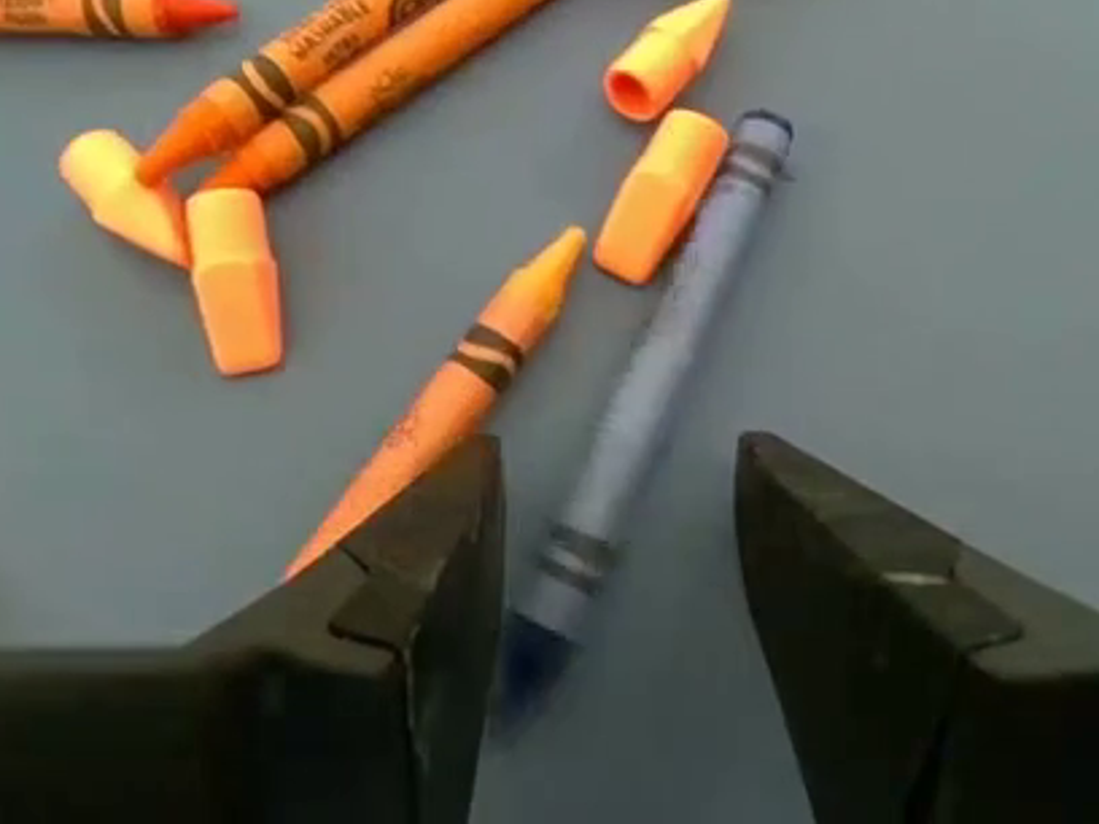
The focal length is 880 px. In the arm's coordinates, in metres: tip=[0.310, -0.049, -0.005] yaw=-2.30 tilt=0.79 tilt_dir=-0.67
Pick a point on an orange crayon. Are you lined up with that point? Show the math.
Orange crayon: pixel (467, 381)
Going straight down, the gripper lands at: (623, 491)
Gap right in the image ~ -0.020 m
Gap up in the image ~ 0.013 m
Image right, in the arm's axes = (cos(yaw), sin(yaw)) = (cos(-2.30), sin(-2.30)) = (-0.666, -0.746)
Image up, in the arm's axes = (-sin(yaw), cos(yaw)) = (0.746, -0.666)
Move = gap right * image right + gap up * image up = -0.020 * (-0.666, -0.746) + 0.013 * (0.746, -0.666) = (0.023, 0.006) m
Target = tip + move = (0.310, -0.049) + (0.023, 0.006) = (0.333, -0.043) m
Distance to move = sqrt(0.023**2 + 0.006**2) = 0.024 m
Lined up (within 0.02 m)? 0.024 >= 0.02, so no
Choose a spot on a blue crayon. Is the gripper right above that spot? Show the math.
Blue crayon: pixel (658, 381)
Going straight down, the gripper lands at: (623, 491)
Gap right in the image ~ 0.005 m
Gap up in the image ~ 0.014 m
Image right, in the arm's axes = (cos(yaw), sin(yaw)) = (cos(-2.30), sin(-2.30)) = (-0.666, -0.746)
Image up, in the arm's axes = (-sin(yaw), cos(yaw)) = (0.746, -0.666)
Move = gap right * image right + gap up * image up = 0.005 * (-0.666, -0.746) + 0.014 * (0.746, -0.666) = (0.007, -0.013) m
Target = tip + move = (0.310, -0.049) + (0.007, -0.013) = (0.317, -0.062) m
Distance to move = sqrt(0.007**2 + (-0.013)**2) = 0.015 m
Lined up (within 0.02 m)? 0.015 < 0.02, so yes
